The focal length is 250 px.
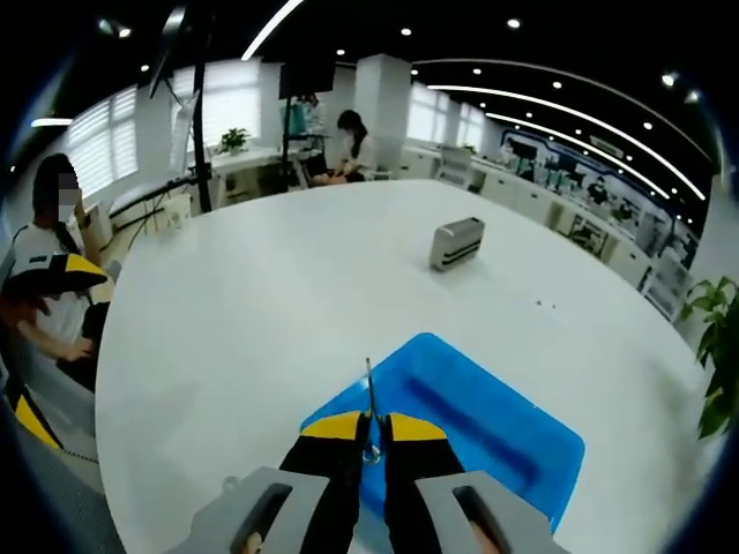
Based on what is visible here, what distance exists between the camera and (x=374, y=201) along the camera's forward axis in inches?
24.30

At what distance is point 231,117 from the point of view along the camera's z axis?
2407mm

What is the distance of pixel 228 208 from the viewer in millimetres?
537

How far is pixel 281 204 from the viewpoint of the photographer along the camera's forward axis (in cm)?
55.7

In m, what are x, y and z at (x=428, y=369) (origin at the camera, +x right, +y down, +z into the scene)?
(0.046, 0.061, 0.189)

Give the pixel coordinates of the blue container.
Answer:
(485, 427)

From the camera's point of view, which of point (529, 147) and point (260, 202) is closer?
point (260, 202)

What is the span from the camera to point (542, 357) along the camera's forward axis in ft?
0.777

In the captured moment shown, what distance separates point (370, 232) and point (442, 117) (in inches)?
220.27

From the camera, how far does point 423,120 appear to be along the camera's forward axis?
13.256ft

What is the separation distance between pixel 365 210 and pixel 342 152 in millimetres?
1721

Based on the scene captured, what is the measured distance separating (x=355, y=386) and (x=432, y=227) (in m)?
0.434

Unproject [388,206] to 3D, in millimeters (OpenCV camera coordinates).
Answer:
(41, -226, 595)

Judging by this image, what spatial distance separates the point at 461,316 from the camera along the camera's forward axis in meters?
0.285

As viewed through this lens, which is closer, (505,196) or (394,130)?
(505,196)

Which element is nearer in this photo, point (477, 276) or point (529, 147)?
point (477, 276)

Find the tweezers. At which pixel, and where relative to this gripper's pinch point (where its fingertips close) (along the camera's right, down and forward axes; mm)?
[370, 392], offset (-5, -2, 15)

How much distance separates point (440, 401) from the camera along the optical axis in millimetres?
186

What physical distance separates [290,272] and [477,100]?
254.04 inches
